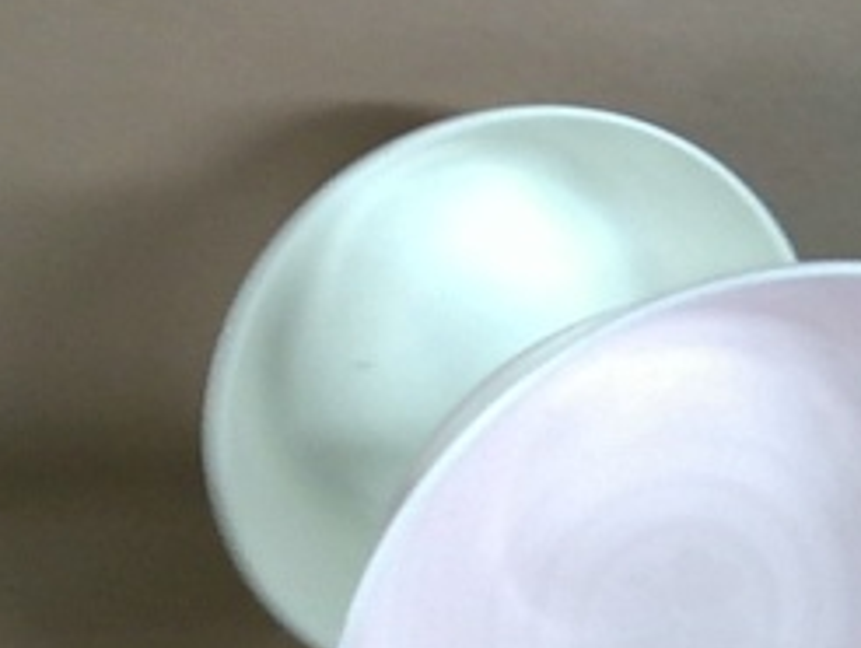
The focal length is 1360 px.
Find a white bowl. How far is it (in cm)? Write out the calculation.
Pixel: (425, 345)
Edges: (215, 514), (666, 131)
Span in pixels = √((666 − 215)² + (514 − 131)²) = 592 px
Actual span ≈ 10.9 cm
Distance = focal length × actual span ÷ span in pixels = 1360 × 10.9 ÷ 592 = 25.0 cm
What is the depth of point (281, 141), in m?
0.270
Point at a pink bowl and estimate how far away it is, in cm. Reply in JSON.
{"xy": [810, 642], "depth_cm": 19.6}
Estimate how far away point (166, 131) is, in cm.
26.5
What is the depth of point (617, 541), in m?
0.190
